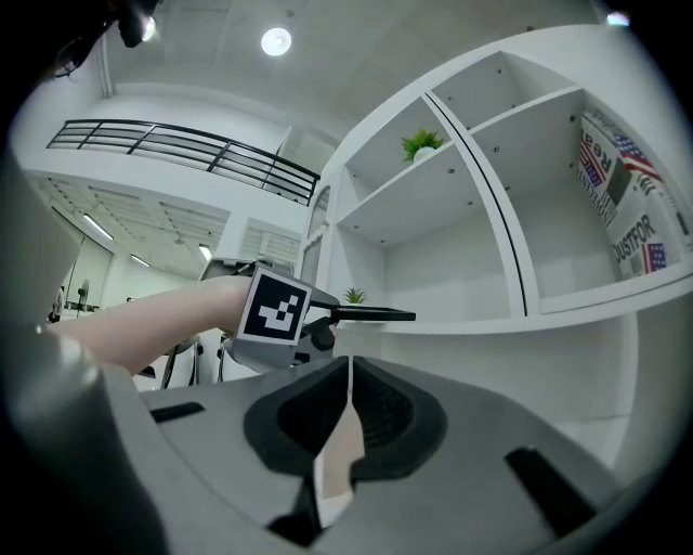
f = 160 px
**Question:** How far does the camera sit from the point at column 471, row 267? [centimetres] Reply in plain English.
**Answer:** That's 37.3 cm.

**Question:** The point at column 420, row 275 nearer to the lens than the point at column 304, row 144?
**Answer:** yes

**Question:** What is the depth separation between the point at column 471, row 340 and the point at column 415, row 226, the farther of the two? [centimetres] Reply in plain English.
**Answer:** Around 12.9 cm deeper.

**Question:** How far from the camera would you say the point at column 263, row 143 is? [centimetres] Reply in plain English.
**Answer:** The camera is 243.6 cm from the point at column 263, row 143.

